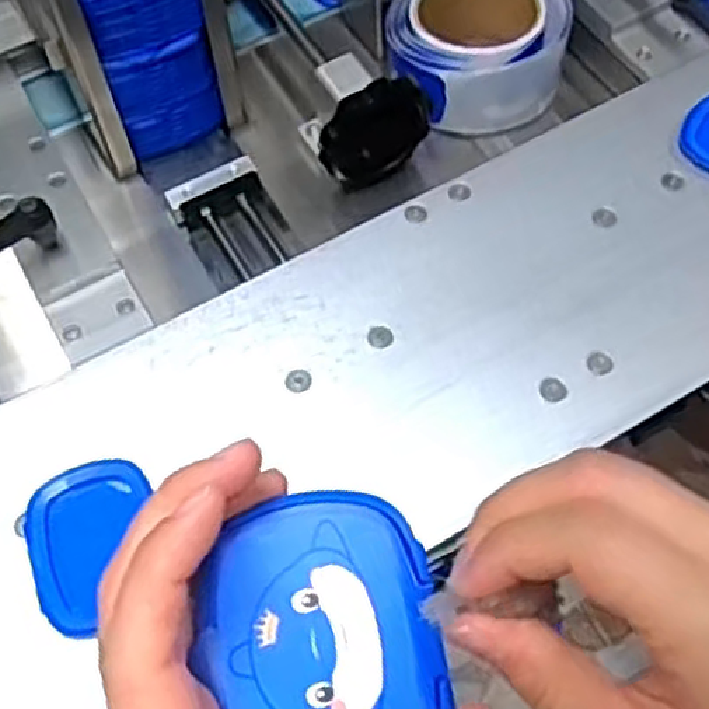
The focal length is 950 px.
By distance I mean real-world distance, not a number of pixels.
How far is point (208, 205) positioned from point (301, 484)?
0.678 feet

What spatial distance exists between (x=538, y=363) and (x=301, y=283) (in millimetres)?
135

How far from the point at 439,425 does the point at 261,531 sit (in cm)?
23.6

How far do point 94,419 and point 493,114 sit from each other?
1.033ft

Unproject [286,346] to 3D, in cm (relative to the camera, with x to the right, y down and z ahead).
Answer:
(-3.6, -0.4, 50.4)

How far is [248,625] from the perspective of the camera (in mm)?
252

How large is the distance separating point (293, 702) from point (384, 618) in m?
0.031

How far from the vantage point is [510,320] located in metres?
0.510

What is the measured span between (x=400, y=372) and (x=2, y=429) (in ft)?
0.675

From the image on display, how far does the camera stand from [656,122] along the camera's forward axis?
57.8 centimetres

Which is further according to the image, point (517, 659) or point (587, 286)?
point (587, 286)

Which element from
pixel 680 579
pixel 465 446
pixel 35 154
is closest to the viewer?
pixel 680 579

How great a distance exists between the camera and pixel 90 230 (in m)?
0.542

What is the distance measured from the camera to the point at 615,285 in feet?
1.704

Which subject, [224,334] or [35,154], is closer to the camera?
[224,334]

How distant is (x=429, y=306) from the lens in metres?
0.516

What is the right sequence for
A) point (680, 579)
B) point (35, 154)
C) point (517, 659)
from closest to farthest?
1. point (680, 579)
2. point (517, 659)
3. point (35, 154)

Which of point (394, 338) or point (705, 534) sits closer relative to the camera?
point (705, 534)

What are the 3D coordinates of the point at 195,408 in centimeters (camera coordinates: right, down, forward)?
(-8.2, 2.8, 49.2)

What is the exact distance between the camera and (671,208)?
1.762 ft

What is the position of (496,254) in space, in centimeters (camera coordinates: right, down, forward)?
(8.0, -5.6, 52.9)

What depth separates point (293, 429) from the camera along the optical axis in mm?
486

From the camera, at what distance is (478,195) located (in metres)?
0.548
